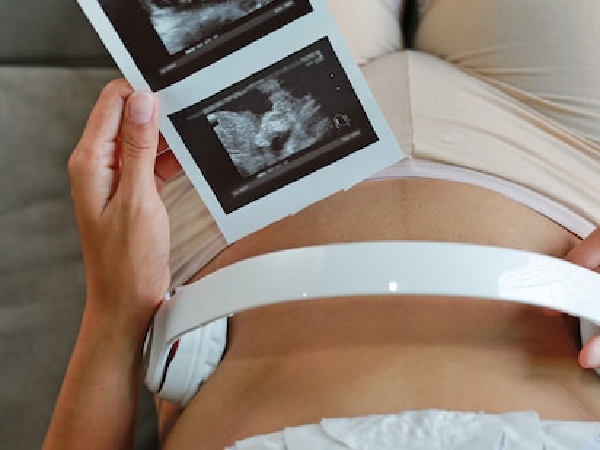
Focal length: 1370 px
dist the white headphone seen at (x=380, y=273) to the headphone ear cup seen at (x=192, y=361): 0.12 metres
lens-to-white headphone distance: 0.55 metres
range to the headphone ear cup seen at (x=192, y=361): 0.63 metres
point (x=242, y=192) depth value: 0.62 metres
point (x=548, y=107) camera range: 0.72 metres
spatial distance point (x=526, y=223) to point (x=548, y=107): 0.08 metres
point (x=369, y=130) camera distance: 0.62 metres
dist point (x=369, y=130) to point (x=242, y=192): 0.06 metres
